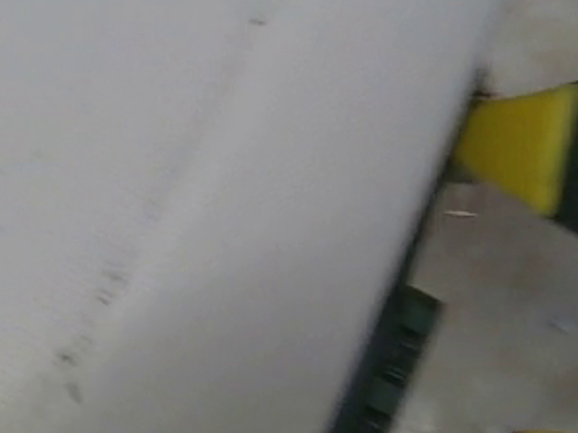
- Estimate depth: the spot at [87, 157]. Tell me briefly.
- Looks like 10.6 cm.
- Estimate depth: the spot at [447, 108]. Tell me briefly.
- Looks like 12.6 cm.
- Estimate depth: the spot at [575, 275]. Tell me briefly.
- Looks like 33.0 cm.
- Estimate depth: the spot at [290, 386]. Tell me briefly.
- Looks like 10.9 cm.
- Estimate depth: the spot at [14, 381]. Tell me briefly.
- Looks like 9.6 cm.
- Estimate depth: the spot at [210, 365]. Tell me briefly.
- Looks like 10.5 cm.
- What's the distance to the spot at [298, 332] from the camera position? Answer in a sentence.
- That's 11.0 cm.
